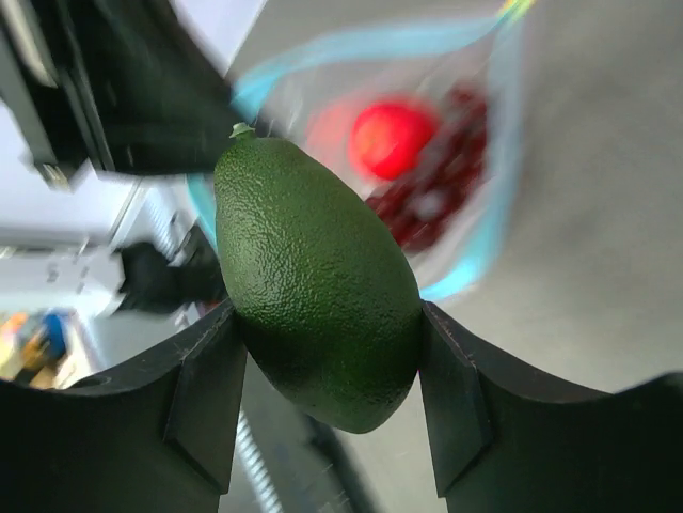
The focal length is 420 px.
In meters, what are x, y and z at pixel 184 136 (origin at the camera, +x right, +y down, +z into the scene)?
(-0.072, -0.054, 0.187)

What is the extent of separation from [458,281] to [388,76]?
0.219 metres

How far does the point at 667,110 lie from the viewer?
27.8 centimetres

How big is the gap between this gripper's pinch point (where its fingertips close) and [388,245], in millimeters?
39

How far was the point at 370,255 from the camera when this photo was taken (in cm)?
11.3

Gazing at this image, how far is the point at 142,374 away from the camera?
0.077 m

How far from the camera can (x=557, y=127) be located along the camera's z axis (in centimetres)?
32.1

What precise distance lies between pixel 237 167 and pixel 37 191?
761 millimetres

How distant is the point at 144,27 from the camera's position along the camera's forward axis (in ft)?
0.507

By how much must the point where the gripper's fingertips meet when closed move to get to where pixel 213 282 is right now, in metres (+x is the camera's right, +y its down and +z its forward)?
(-0.175, 0.019, 0.425)

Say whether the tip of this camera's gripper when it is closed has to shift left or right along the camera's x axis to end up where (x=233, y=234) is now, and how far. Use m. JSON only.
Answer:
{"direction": "left", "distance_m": 0.027}

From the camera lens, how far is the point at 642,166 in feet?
0.936

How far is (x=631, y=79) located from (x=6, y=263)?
0.560m

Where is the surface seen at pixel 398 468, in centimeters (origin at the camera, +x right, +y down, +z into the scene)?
(5.4, 20.6, 40.4)

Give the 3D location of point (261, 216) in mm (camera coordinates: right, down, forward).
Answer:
(-21, -10, 110)

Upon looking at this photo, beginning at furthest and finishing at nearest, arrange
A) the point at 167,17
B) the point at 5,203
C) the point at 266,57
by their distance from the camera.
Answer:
the point at 5,203 → the point at 266,57 → the point at 167,17

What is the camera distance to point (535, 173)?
1.085 ft

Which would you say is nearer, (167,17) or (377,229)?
(377,229)

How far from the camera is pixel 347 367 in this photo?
0.111 metres

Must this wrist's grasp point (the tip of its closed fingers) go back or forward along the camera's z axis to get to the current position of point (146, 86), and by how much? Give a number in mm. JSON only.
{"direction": "forward", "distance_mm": 20}

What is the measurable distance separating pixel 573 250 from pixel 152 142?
0.956 ft

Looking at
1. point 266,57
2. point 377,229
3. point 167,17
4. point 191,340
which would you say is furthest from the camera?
point 266,57

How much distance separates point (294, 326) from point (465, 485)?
2.10 inches

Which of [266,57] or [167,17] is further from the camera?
[266,57]

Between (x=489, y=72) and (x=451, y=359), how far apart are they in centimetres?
33.6

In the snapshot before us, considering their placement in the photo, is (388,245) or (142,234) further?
(142,234)

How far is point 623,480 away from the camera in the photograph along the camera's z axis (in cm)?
4.2
